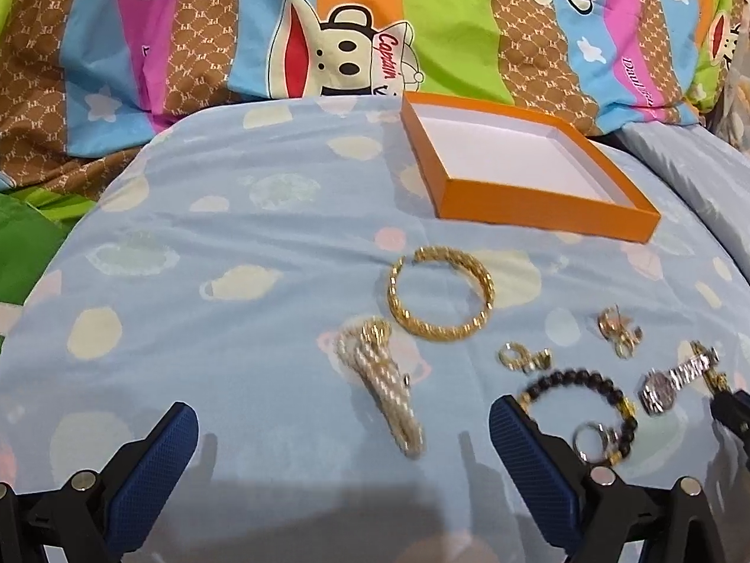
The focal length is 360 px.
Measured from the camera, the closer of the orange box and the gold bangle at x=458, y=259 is the gold bangle.
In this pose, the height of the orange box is 3.2 centimeters.
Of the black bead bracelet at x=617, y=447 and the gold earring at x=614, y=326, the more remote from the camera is the gold earring.
